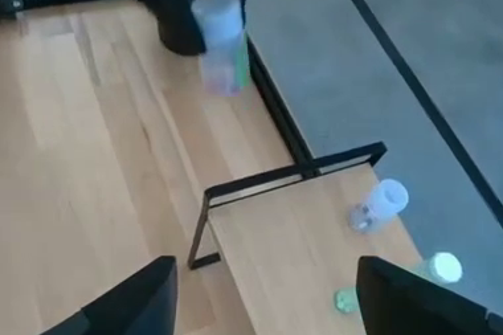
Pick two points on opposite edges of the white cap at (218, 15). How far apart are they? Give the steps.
Physical span ≈ 2.8 cm
Edge pixels: (197, 23), (240, 8)
Span in pixels = √((240 − 197)² + (23 − 8)²) = 46 px
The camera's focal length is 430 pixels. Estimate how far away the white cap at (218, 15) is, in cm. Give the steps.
Distance from the camera = focal length × physical span / span in pixels = 430 × 2.8 / 46 = 26.2 cm
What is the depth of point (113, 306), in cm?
7.7
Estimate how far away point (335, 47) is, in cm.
195.7
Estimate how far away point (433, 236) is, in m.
1.641
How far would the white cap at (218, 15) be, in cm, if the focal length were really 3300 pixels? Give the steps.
Distance from the camera = focal length × physical span / span in pixels = 3300 × 2.8 / 46 = 200.9 cm
